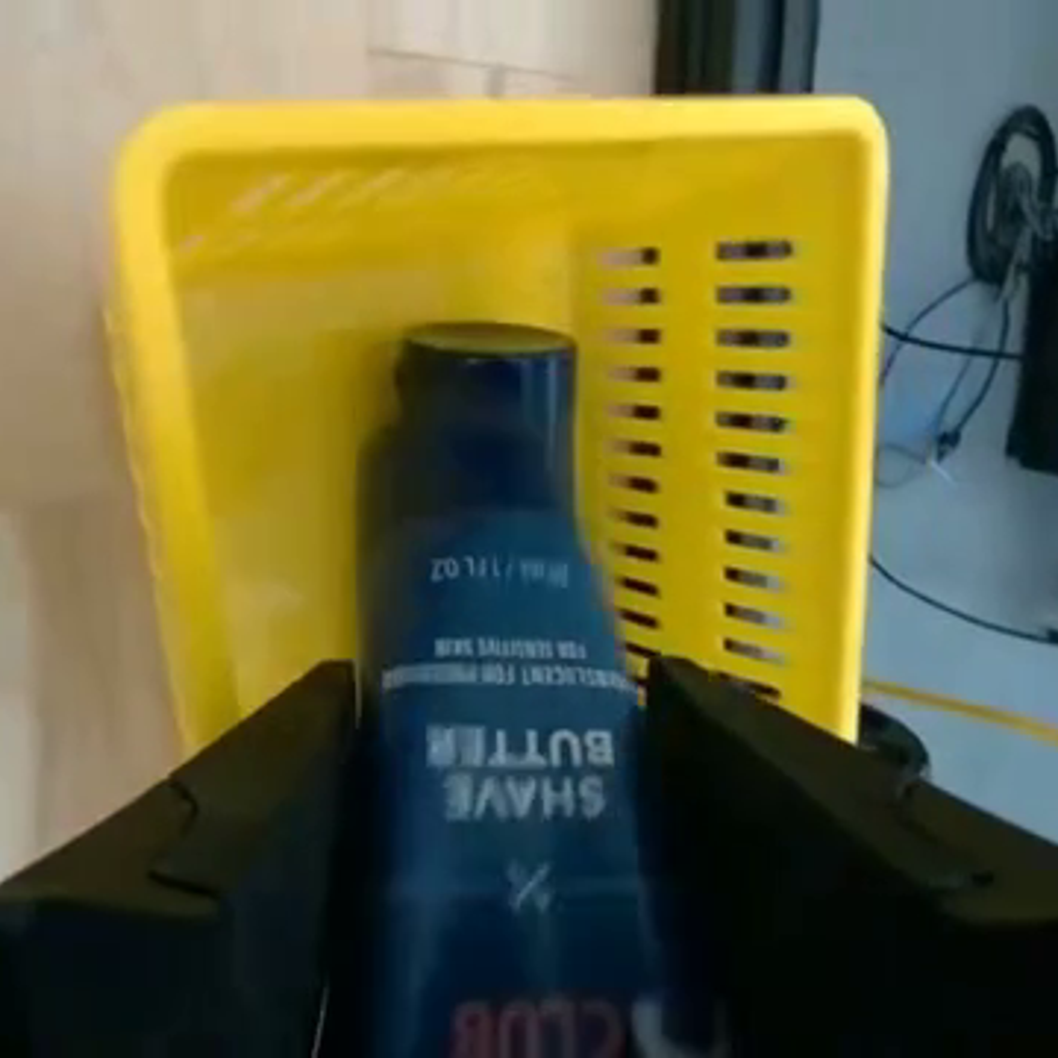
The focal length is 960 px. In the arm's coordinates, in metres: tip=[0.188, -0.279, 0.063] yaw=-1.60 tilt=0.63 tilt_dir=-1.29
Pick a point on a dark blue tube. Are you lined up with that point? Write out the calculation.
Dark blue tube: at (477, 633)
Going straight down, the gripper lands at: (256, 592)
Gap right in the picture ≈ -0.010 m, ignoring height (the point only appears right of the landing spot because of the viewpoint)
Gap up in the picture ≈ 0.012 m, ignoring height (the point only appears below the landing spot because of the viewpoint)
Picture right, in the arm's axes = (cos(yaw), sin(yaw)) = (cos(-1.60), sin(-1.60)) = (-0.029, -1.000)
Picture up, in the arm's axes = (-sin(yaw), cos(yaw)) = (1.000, -0.029)
Move = gap right * picture right + gap up * picture up = -0.010 * (-0.029, -1.000) + 0.012 * (1.000, -0.029) = (0.012, 0.010) m
Target = tip + move = (0.188, -0.279) + (0.012, 0.010) = (0.200, -0.269) m
Distance to move = sqrt(0.012^2 + 0.010^2) = 0.016 m
Lined up (within 0.02 m)? 0.016 < 0.02, so yes
